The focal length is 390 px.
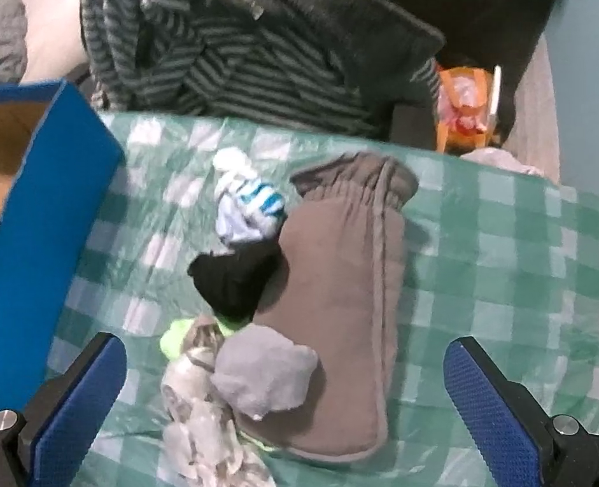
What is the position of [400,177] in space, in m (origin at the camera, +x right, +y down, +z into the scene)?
(0.070, -0.046, 0.266)

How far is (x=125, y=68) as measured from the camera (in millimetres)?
494

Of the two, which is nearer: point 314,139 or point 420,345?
point 420,345

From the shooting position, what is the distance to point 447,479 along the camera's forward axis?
0.236m

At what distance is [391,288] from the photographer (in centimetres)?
25.2

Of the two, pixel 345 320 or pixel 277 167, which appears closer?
pixel 345 320

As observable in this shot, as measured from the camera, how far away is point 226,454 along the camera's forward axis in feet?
0.710

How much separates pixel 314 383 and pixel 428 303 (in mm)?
112

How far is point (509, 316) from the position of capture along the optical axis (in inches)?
10.92

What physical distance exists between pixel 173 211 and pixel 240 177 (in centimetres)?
7.8

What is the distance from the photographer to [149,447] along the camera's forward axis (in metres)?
0.261

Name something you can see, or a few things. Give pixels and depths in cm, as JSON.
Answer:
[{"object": "checked bench", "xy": [522, 233], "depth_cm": 30.1}]

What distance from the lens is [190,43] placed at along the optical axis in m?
0.519

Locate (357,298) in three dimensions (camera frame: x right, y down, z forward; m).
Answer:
(0.036, 0.035, 0.244)

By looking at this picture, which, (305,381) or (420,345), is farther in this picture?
(420,345)

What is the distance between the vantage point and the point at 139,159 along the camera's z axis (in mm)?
360

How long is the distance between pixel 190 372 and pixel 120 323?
100 millimetres

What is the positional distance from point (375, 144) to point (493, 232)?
130mm
